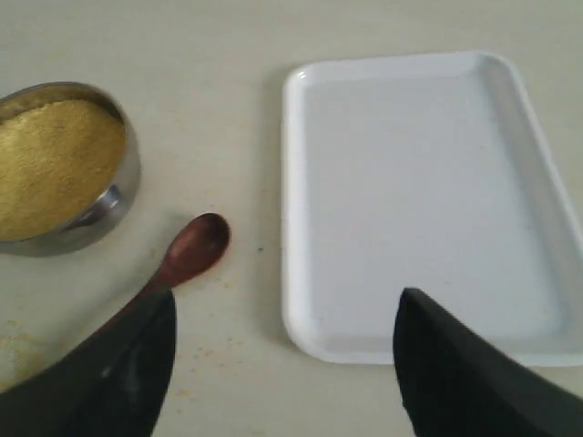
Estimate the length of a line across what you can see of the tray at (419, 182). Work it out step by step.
Physical size ~ 20.0 cm
Edge pixels: (281, 208), (572, 208)
Size in pixels = 572 - 281 = 291 px
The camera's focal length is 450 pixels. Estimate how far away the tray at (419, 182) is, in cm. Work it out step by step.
Depth = focal length * physical size / size in pixels = 450 * 20.0 / 291 = 30.9 cm
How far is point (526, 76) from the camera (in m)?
0.389
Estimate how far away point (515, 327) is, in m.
0.280
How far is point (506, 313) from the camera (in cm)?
28.5
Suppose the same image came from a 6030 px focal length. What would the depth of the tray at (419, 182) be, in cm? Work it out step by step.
Depth = focal length * physical size / size in pixels = 6030 * 20.0 / 291 = 414.4 cm
